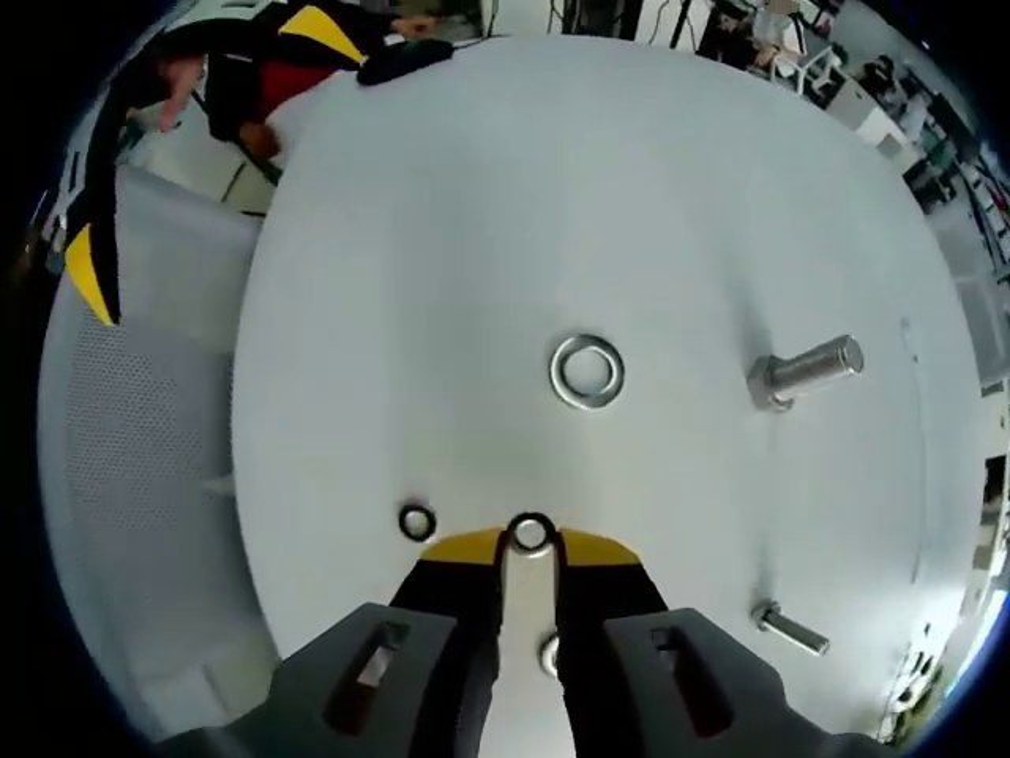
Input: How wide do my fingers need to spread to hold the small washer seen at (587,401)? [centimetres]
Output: 3.4 centimetres
